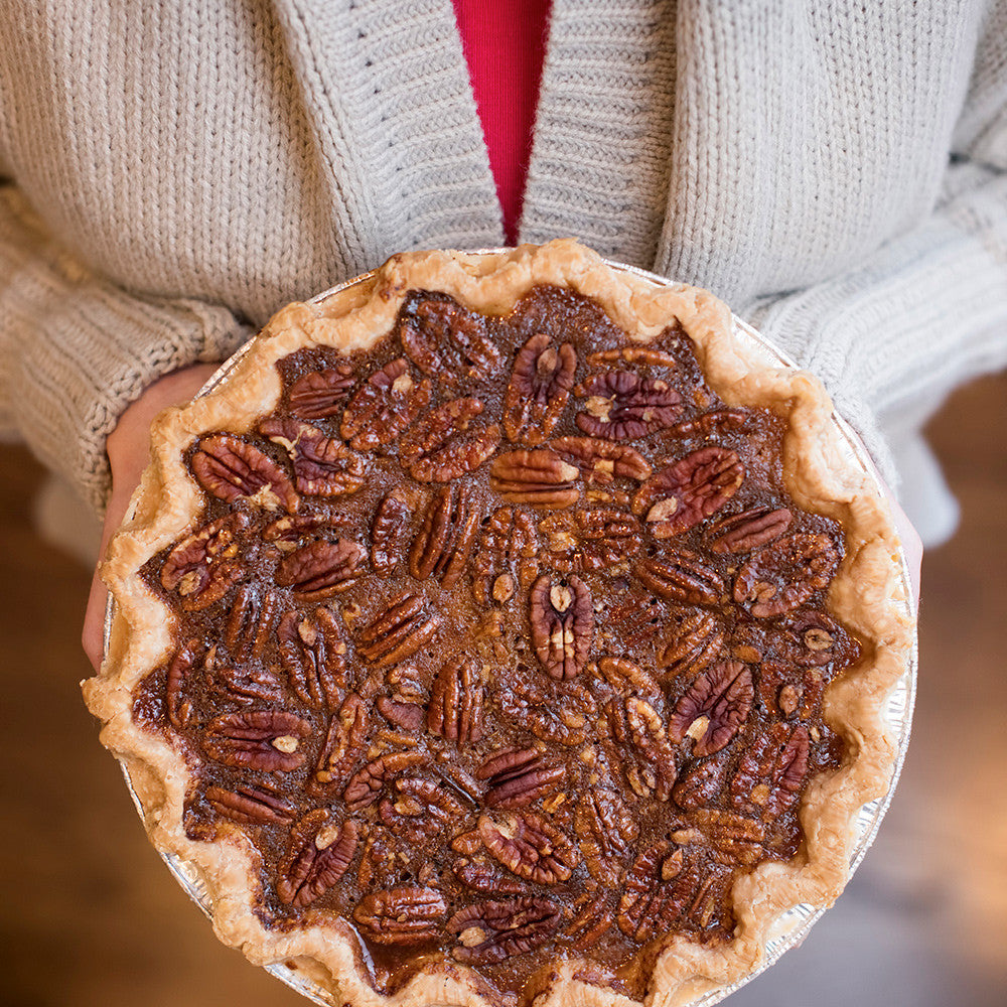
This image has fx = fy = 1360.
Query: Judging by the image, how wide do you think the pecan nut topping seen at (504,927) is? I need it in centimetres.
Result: 1.7
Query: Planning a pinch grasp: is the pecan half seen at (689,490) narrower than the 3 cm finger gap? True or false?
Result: True
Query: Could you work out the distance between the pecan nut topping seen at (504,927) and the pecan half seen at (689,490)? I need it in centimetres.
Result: 13.9
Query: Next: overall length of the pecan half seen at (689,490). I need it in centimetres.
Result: 3.2
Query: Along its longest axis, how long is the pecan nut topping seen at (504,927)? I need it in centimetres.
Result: 3.0
